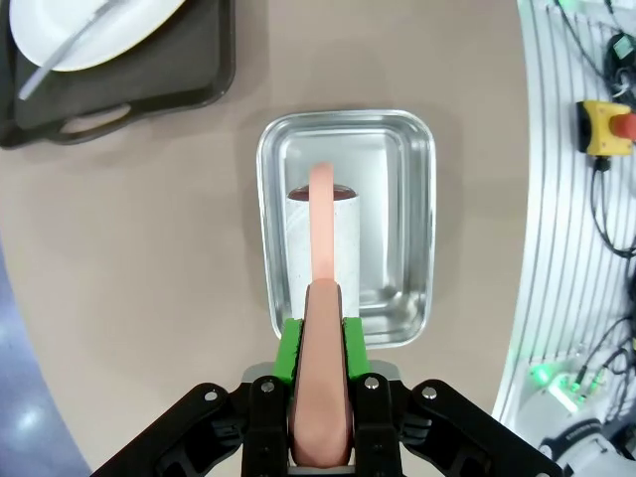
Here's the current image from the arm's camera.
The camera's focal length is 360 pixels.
Input: From where this photo was taken, how far away is point (457, 402)?
Output: ~9.3 cm
Input: How far away does the lint roller located at (320, 229) sit from the point where this was shot?
Output: ~16.9 cm
Input: Check the photo: how much farther is point (610, 375) than point (178, 151)?
Output: ~23.8 cm
Input: Find the distance between the lint roller located at (320, 229) and point (610, 375).
Output: ~76.5 cm
Input: What's the distance to the steel pan located at (417, 199) from the camera position?
Output: ~28.4 cm
